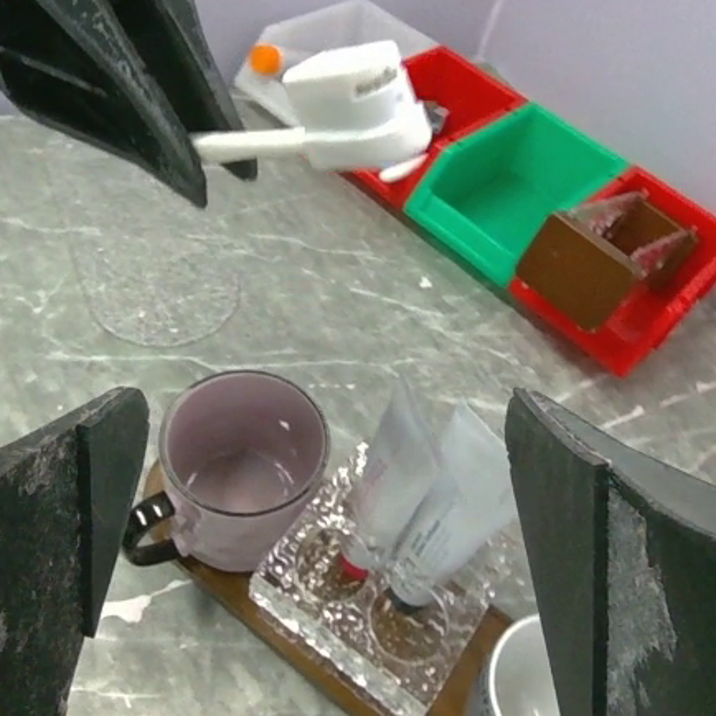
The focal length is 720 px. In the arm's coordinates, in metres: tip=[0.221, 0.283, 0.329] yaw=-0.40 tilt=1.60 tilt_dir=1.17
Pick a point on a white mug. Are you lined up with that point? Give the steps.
White mug: at (517, 659)
Where the gripper would land if lowered straight down: below the image
Gap right in the image ≈ 0.131 m
Gap up in the image ≈ 0.024 m
Image right, in the arm's axes = (cos(yaw), sin(yaw)) = (cos(-0.40), sin(-0.40)) = (0.921, -0.389)
Image up, in the arm's axes = (-sin(yaw), cos(yaw)) = (0.389, 0.921)
Move = gap right × image right + gap up × image up = 0.131 × (0.921, -0.389) + 0.024 × (0.389, 0.921) = (0.130, -0.029) m
Goal = tip + move = (0.221, 0.283) + (0.130, -0.029) = (0.351, 0.254) m
Distance to move = √(0.130² + (-0.029)²) = 0.133 m
Lined up (within 0.02 m)? 0.133 ≥ 0.02, so no
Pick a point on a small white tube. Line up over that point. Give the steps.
Small white tube: at (464, 513)
Where the gripper would land if lowered straight down: below the image
Gap right in the image ≈ 0.085 m
Gap up in the image ≈ 0.063 m
Image right, in the arm's axes = (cos(yaw), sin(yaw)) = (cos(-0.40), sin(-0.40)) = (0.921, -0.389)
Image up, in the arm's axes = (-sin(yaw), cos(yaw)) = (0.389, 0.921)
Move = gap right × image right + gap up × image up = 0.085 × (0.921, -0.389) + 0.063 × (0.389, 0.921) = (0.103, 0.025) m
Goal = tip + move = (0.221, 0.283) + (0.103, 0.025) = (0.324, 0.308) m
Distance to move = √(0.103² + 0.025²) = 0.106 m
Already lined up (within 0.02 m)? 0.106 ≥ 0.02, so no
